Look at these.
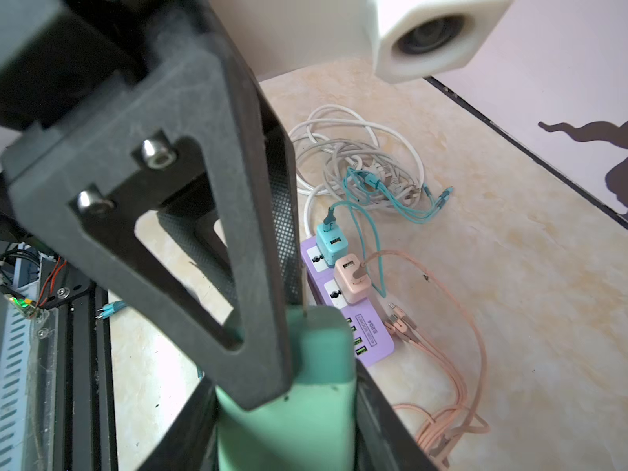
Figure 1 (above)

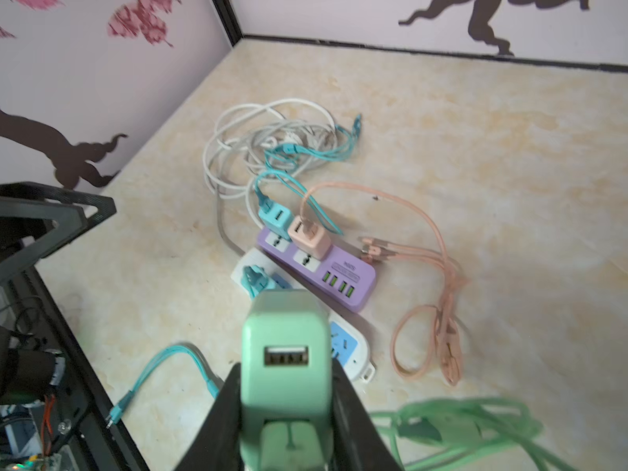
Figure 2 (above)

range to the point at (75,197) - 9 inches
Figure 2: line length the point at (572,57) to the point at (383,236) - 16 inches
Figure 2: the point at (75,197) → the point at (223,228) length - 8 inches
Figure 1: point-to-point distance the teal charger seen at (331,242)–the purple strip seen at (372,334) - 4 inches
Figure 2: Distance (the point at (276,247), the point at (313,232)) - 3 inches
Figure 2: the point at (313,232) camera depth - 11 inches
